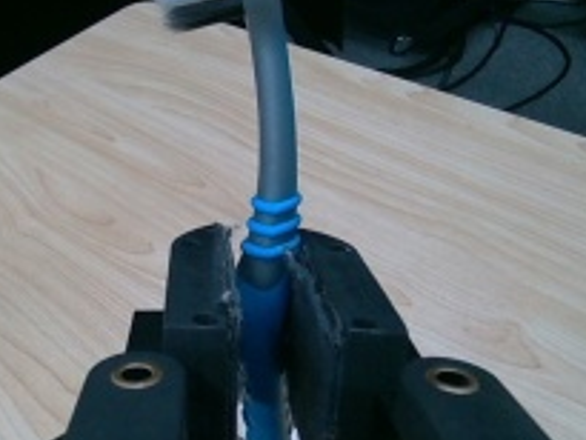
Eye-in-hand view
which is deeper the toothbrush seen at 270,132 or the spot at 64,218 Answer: spot at 64,218
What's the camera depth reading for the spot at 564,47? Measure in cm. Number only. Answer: 168.5
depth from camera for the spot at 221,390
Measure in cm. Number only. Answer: 7.8
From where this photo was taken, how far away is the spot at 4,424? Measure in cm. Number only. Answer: 29.5
